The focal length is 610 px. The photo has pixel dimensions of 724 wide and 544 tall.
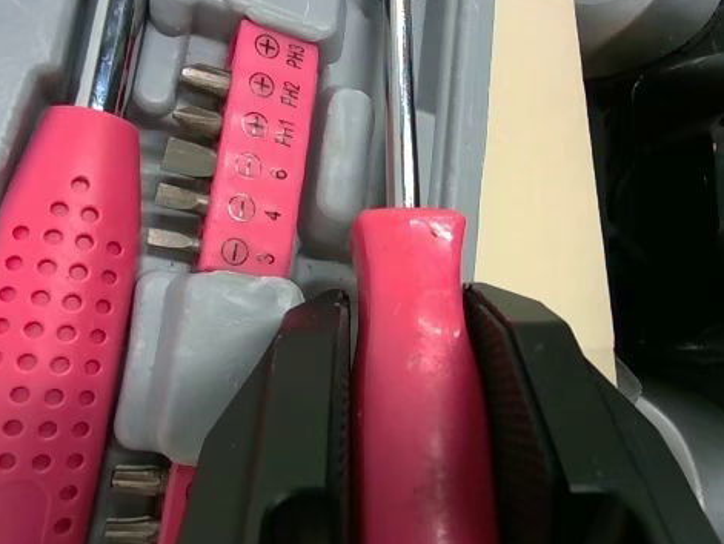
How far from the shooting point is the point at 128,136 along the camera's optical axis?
98 mm

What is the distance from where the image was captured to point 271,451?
6.1 centimetres

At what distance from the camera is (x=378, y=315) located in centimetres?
8.6

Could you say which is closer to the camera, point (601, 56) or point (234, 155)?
point (234, 155)

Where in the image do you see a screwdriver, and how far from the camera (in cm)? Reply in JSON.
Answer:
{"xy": [409, 268], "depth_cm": 8.9}

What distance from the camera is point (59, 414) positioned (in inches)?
3.52

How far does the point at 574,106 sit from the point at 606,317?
56mm

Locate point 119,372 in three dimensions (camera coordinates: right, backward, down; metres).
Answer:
(-0.039, -0.098, 0.016)

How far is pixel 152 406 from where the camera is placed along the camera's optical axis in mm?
95

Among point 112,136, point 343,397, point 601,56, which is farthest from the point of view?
point 601,56

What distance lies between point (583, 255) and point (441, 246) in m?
0.08

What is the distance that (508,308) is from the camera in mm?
84

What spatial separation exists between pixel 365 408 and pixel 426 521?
0.02 meters

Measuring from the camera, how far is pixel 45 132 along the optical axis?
0.305 ft

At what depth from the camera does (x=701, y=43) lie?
283 millimetres

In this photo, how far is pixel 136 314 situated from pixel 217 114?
37mm

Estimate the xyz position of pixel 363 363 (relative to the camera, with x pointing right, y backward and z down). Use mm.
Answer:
(0, -85, 13)

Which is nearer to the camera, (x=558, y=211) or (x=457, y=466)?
(x=457, y=466)
